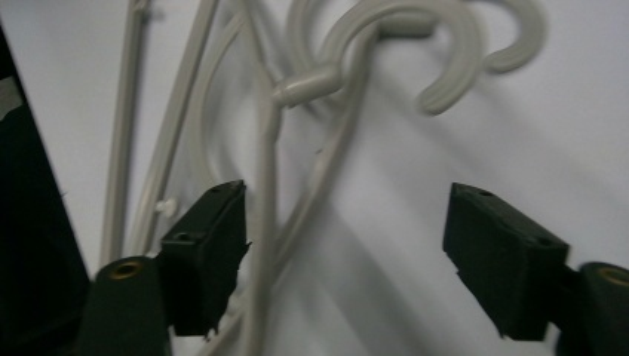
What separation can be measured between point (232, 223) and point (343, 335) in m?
0.074

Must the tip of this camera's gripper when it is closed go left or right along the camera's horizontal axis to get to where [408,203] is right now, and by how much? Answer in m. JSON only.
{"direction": "right", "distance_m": 0.033}

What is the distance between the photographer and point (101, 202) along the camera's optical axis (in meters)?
0.168

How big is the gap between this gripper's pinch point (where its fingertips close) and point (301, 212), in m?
0.037

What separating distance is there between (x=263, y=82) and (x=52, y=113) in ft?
0.444

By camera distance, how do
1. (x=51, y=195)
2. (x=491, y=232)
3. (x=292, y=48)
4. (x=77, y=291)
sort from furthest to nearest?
(x=51, y=195) > (x=77, y=291) > (x=292, y=48) > (x=491, y=232)

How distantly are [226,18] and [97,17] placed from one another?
0.100m

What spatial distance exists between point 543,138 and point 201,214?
0.485 ft

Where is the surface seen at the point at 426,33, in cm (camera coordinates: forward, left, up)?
(17.1, -6.0, 7.8)

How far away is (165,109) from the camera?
0.604 ft

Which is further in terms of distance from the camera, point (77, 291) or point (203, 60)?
point (77, 291)

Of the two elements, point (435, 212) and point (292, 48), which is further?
point (292, 48)

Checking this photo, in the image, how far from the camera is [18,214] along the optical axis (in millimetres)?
250

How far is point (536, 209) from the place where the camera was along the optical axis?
133 millimetres

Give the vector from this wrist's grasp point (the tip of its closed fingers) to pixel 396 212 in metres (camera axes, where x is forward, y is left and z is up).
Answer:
(0.029, -0.028, -0.007)

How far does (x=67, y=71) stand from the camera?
8.18 inches

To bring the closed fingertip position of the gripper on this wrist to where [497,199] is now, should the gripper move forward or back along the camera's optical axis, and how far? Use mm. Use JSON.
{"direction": "back", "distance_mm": 25}

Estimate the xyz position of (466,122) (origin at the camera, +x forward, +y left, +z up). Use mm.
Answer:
(152, -72, 27)

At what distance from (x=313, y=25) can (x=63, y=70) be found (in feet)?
0.546

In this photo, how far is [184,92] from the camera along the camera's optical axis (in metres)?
0.186

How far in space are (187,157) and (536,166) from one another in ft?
0.543

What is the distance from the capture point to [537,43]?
0.522 ft

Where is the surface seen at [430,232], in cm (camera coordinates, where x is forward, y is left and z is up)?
(13.6, -5.0, -2.3)

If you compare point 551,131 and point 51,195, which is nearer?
point 551,131

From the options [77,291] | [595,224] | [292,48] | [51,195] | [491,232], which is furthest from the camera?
[51,195]

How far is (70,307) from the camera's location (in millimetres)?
225

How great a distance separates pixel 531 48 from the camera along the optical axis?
0.521ft
